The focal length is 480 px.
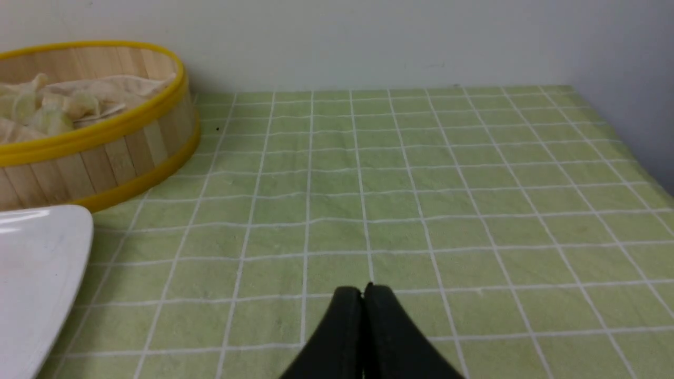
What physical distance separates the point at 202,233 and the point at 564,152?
34.5cm

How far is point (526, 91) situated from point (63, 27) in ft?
1.812

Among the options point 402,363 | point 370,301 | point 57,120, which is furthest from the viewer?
point 57,120

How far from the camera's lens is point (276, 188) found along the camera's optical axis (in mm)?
423

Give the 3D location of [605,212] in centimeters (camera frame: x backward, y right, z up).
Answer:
(-38.9, 20.9, -1.2)

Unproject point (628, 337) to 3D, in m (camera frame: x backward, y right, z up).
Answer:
(-0.289, 0.169, -0.084)

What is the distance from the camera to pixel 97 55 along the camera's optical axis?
55.8 cm

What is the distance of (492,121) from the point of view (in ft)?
1.721

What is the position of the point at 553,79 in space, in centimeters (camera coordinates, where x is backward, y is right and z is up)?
(-59.9, 25.7, 14.8)

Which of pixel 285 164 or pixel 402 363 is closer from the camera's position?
pixel 402 363

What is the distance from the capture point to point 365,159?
460 millimetres

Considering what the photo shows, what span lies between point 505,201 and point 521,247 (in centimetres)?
5.8

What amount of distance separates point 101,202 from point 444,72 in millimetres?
409

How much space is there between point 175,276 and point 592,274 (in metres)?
0.290

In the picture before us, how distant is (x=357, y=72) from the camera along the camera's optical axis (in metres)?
0.590

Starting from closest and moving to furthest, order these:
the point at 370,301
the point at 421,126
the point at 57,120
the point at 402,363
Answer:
the point at 402,363 < the point at 370,301 < the point at 57,120 < the point at 421,126

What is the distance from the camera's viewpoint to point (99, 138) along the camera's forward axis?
1.235ft

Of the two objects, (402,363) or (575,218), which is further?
(575,218)

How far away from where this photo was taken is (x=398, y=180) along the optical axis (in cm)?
42.9

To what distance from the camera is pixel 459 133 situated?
1.646 feet

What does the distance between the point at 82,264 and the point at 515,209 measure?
32.4cm

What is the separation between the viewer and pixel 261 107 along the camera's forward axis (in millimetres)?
561

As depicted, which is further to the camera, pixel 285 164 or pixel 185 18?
pixel 185 18
